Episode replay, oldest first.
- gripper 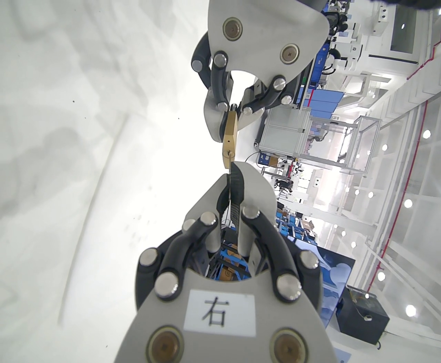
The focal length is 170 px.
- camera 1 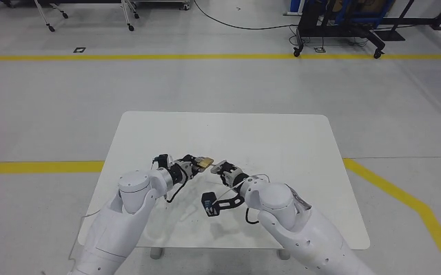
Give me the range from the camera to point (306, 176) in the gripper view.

~6.10 m

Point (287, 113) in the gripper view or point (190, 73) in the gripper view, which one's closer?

Point (190, 73) in the gripper view

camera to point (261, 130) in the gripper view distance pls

~3.18 m

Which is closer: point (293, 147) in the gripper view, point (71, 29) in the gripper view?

Point (71, 29) in the gripper view

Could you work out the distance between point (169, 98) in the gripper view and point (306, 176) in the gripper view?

~6.60 m

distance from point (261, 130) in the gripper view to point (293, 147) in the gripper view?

~0.76 m

